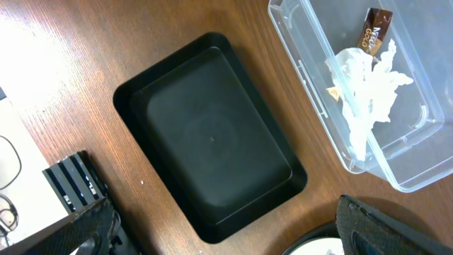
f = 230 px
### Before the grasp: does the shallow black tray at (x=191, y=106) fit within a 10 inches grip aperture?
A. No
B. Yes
B

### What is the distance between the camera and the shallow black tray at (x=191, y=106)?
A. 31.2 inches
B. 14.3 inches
B

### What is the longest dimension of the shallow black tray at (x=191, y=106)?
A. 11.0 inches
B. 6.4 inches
A

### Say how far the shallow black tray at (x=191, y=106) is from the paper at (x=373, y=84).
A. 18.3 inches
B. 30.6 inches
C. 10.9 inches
C

